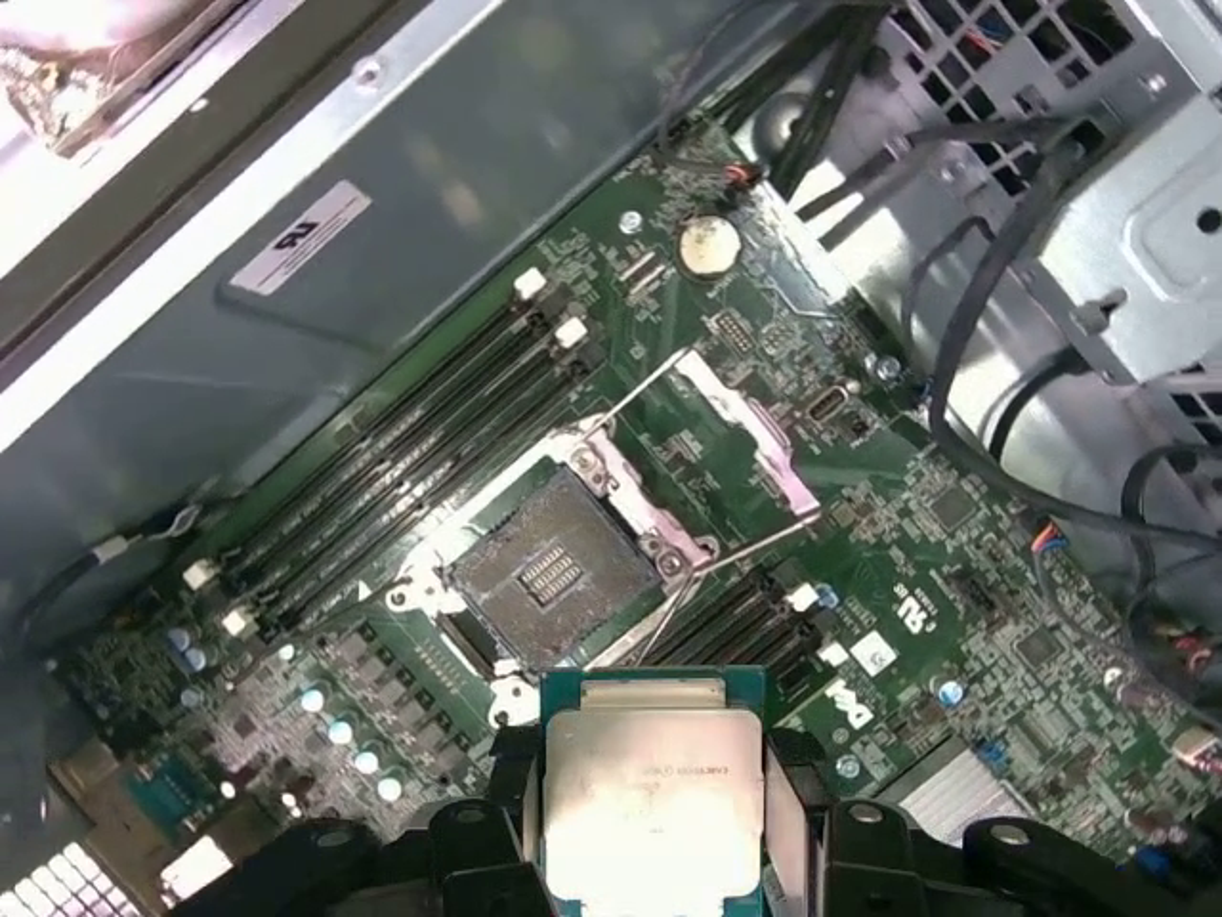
straight-line distance the chip seen at (558, 568) to the green motherboard seen at (655, 453)	5.2cm
estimated width of the chip seen at (558, 568)	5.7cm
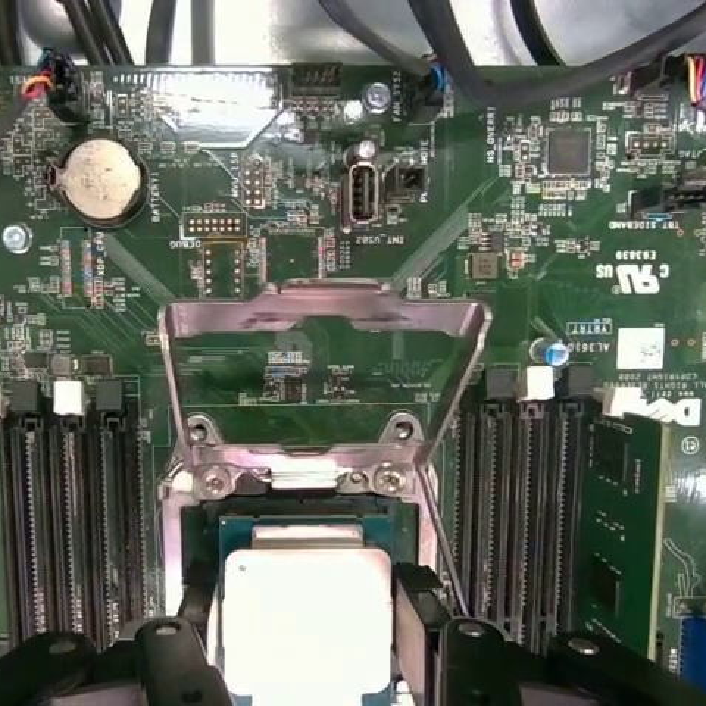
straight-line distance the chip seen at (568, 146) to the green motherboard seen at (581, 214)	1.8cm
